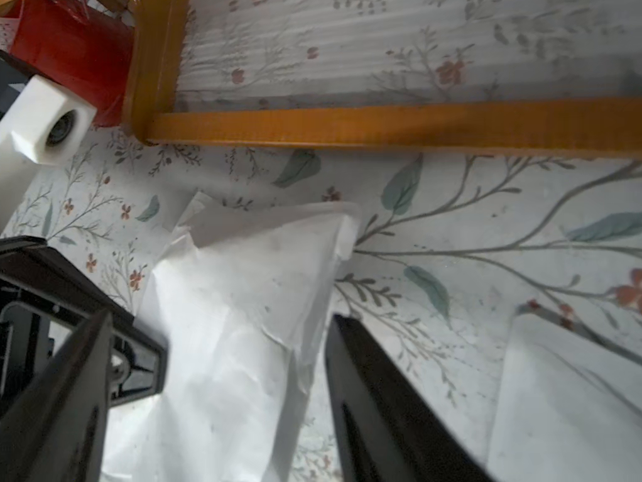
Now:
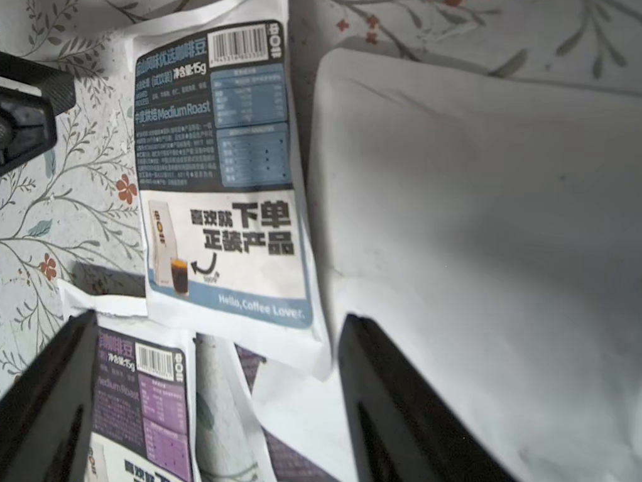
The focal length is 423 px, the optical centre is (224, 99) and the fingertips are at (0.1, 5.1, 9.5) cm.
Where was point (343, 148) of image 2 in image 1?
[541, 412]
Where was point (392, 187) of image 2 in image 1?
[597, 471]
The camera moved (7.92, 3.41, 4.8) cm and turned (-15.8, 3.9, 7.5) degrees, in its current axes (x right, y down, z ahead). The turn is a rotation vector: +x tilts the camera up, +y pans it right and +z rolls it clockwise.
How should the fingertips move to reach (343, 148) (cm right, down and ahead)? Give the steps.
Match in image 1: (541, 412)
Lens distortion: small
With the camera's turn undone = (541, 412) rotated by (15.8, -3.9, -7.5) degrees = (486, 217)
Disparity in x = 486 - 343 = 143 px
Pixels from centre = 486 - 224 = 262 px
Depth = (focal length * move right - pixels from centre * move ahead) / disparity = (423 * 7.92 - 262 * 4.8) / 143 = (3350.16 - 1257.6) / 143 = 2092.56 / 143 = 14.6 cm
Right of the camera = (x - centre x) * depth / focal length = (343 - 224) * 14.6 / 423 = 4.1 cm
Down from the camera = (y - centre y) * depth / focal length = (148 - 99) * 14.6 / 423 = 1.7 cm
Offset = (right, down, depth) - fingertips = (4.1, 1.7, 14.6) - (0.1, 5.1, 9.5) = (4.0, -3.4, 5.1) cm
Between the fingers? no
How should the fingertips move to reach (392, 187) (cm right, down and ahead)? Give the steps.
Match in image 1: (597, 471)
Lens distortion: small
With the camera's turn undone = (597, 471) rotated by (15.8, -3.9, -7.5) degrees = (527, 252)
Disparity in x = 527 - 392 = 135 px
Pixels from centre = 527 - 224 = 303 px
Depth = (focal length * move right - pixels from centre * move ahead) / disparity = (423 * 7.92 - 303 * 4.8) / 135 = (3350.16 - 1454.4) / 135 = 1895.76 / 135 = 14.0 cm
Right of the camera: about 5.6 cm
Down from the camera: about 2.7 cm
Offset = (right, down, depth) - fingertips = (5.6, 2.7, 14.0) - (0.1, 5.1, 9.5) = (5.5, -2.4, 4.5) cm
Between the fingers? no
